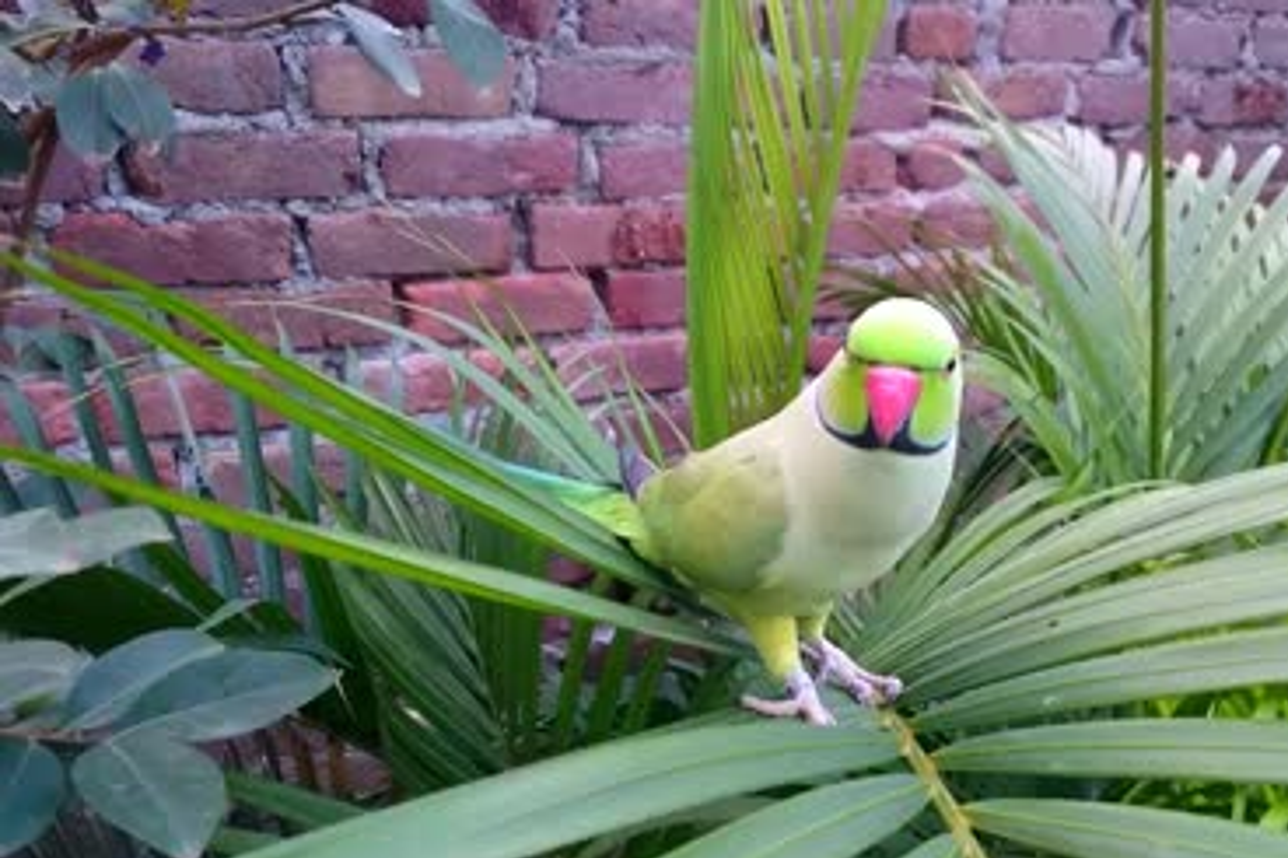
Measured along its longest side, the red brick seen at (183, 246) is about 0.21 m.
